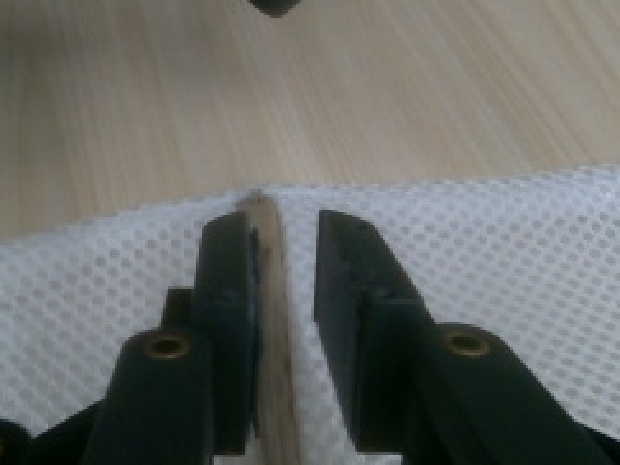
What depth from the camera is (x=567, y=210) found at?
167 mm

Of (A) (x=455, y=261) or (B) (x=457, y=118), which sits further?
(B) (x=457, y=118)

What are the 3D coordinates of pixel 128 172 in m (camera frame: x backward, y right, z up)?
(-0.155, -0.052, 0.017)

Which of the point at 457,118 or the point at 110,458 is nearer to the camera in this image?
the point at 110,458

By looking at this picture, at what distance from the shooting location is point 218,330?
0.072 meters

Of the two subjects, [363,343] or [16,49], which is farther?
[16,49]

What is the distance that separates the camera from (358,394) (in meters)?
0.076

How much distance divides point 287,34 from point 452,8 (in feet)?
0.200

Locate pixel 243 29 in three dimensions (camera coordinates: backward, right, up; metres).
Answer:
(-0.184, -0.023, 0.068)

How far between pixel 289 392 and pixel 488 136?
0.108m

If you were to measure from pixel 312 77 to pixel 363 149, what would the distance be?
30 mm

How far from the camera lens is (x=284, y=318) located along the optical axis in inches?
4.65

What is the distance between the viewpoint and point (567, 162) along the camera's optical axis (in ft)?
0.589

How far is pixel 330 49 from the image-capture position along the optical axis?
0.186m

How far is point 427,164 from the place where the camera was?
0.171 metres

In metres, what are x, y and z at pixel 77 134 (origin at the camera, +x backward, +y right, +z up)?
(-0.157, -0.069, 0.029)

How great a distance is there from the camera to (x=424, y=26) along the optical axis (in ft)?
0.643

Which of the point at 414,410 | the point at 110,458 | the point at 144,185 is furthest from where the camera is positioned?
the point at 144,185

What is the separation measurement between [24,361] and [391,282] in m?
0.093

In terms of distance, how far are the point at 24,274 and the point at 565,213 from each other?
0.148 metres

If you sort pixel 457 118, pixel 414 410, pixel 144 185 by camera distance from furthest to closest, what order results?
pixel 457 118 → pixel 144 185 → pixel 414 410

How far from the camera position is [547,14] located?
8.16 inches
